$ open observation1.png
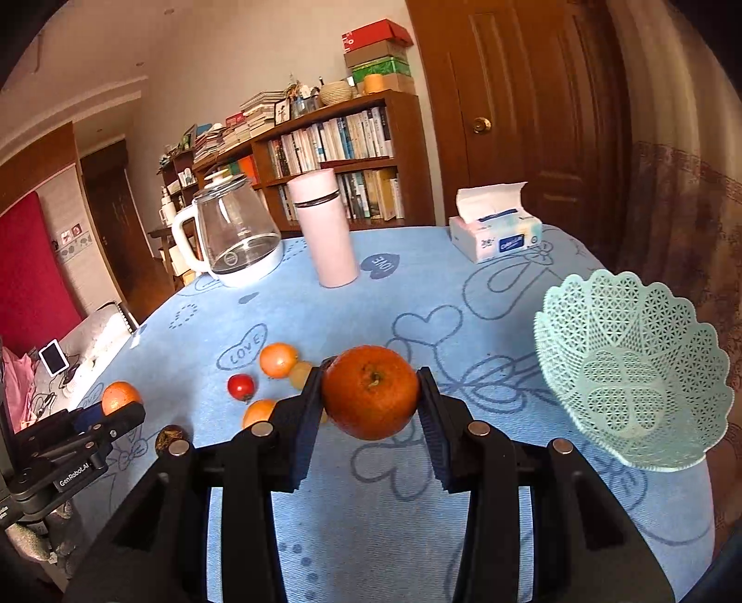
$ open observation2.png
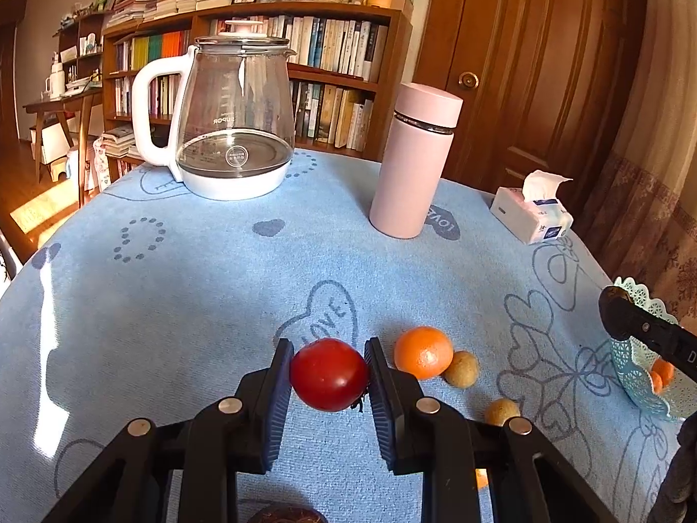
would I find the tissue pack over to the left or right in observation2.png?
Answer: right
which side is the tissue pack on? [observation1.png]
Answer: right
